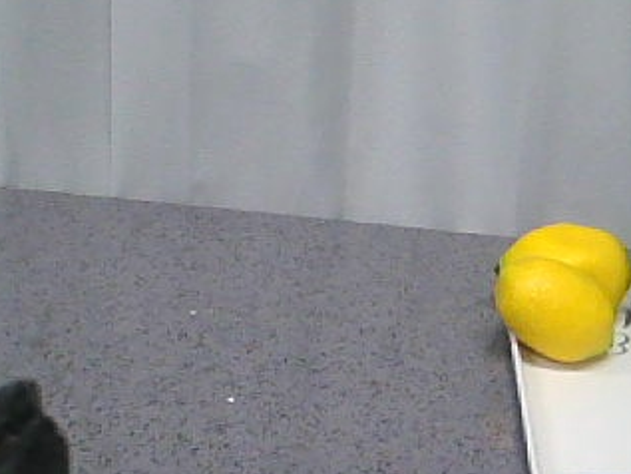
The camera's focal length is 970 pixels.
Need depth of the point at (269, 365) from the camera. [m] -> approx. 0.577 m
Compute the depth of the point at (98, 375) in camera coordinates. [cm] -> approx. 55.8 cm
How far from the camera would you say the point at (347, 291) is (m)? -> approx. 0.670 m
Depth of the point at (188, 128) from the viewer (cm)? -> approx. 77.0 cm
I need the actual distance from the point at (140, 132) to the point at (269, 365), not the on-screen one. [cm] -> approx. 27.4 cm
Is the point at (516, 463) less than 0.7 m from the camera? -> yep
